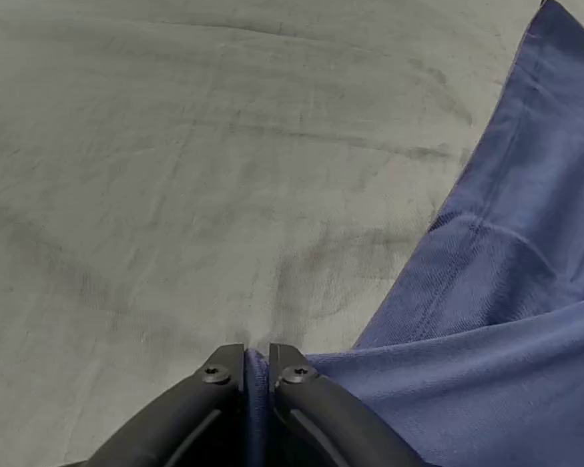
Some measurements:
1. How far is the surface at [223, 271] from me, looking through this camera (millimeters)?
133
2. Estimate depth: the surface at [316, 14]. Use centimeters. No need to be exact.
21
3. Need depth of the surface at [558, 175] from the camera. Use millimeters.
167
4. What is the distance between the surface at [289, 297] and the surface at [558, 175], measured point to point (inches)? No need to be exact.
6
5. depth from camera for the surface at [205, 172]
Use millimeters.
150
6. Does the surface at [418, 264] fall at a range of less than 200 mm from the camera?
yes
